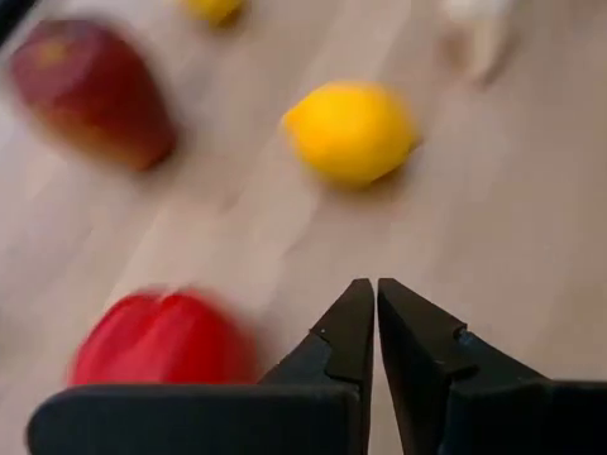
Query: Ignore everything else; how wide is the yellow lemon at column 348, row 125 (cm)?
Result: I'd put it at 6.2 centimeters.
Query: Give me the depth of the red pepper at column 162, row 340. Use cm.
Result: Maybe 16.8 centimeters.
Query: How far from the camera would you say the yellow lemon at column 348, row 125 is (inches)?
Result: Estimated at 8.4 inches.
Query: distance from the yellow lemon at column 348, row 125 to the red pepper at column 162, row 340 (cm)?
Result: Just about 13.4 centimeters.
